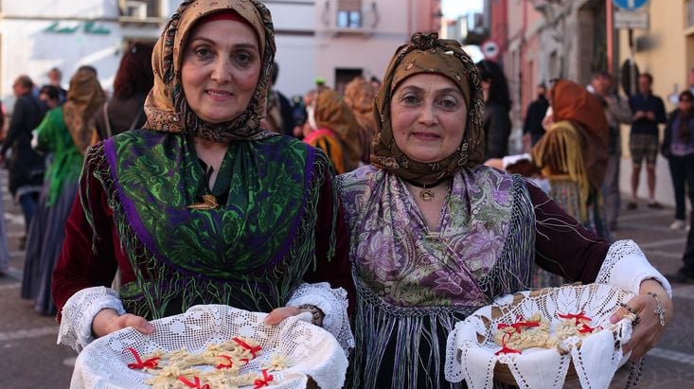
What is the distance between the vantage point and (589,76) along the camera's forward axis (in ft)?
64.5

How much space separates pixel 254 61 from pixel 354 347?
872 mm

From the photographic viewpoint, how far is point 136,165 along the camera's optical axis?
7.79 ft

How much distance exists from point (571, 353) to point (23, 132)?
334 inches

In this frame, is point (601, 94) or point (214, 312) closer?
point (214, 312)

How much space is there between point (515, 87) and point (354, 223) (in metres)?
28.9

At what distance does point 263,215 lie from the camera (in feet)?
7.66

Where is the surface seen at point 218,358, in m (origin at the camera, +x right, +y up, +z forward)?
(-0.30, -0.38, 2.13)

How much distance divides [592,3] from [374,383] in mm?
17687

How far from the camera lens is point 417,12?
41.6m

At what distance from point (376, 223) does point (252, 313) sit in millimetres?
626

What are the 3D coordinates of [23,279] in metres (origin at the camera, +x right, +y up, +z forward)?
(-2.61, -0.69, 7.36)

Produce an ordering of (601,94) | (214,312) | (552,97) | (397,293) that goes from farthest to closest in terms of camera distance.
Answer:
(601,94)
(552,97)
(397,293)
(214,312)

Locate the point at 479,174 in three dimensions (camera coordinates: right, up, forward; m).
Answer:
(0.41, 0.06, 2.84)

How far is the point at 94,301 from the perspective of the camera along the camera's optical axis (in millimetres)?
2343

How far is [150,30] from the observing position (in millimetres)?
34706

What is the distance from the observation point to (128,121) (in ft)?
18.5

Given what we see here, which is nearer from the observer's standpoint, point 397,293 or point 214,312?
point 214,312

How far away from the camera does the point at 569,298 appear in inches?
104

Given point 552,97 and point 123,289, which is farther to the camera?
point 552,97

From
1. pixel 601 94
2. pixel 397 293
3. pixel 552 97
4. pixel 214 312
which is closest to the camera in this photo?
pixel 214 312

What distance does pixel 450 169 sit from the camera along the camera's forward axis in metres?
2.79

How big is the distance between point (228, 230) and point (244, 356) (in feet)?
1.07
